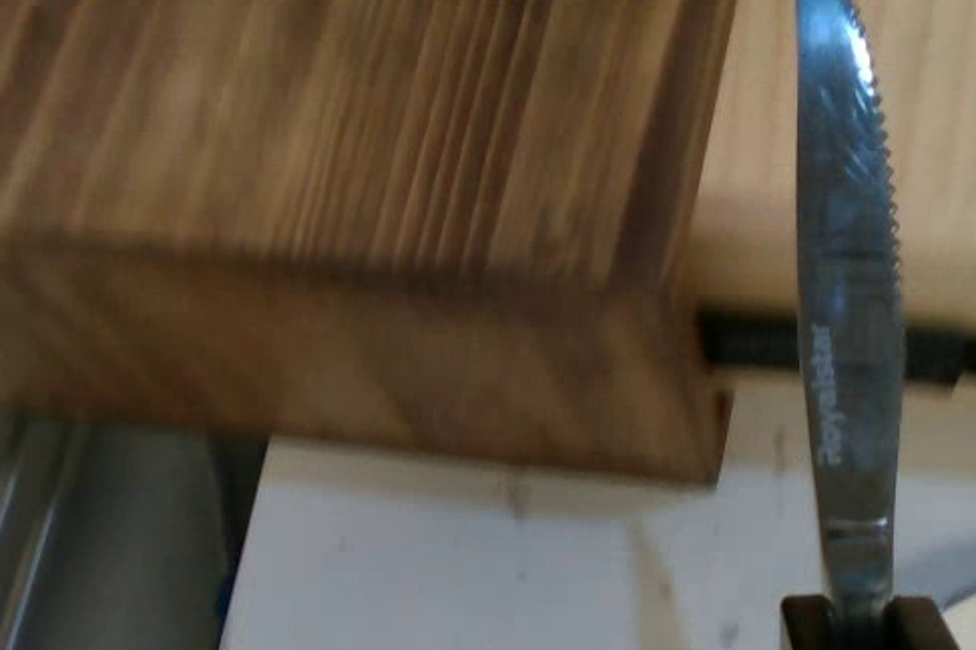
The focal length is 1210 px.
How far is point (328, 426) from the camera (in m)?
0.44
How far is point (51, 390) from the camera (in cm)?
44.7
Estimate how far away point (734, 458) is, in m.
0.43
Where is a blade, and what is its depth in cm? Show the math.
Location: (850, 293)
Edges: (799, 331), (901, 329)
Size in pixels = √((901 - 799)² + (331 - 329)²) = 102 px
True size ≈ 1.4 cm
Depth = focal length × true size / size in pixels = 1210 × 1.4 / 102 = 16.6 cm
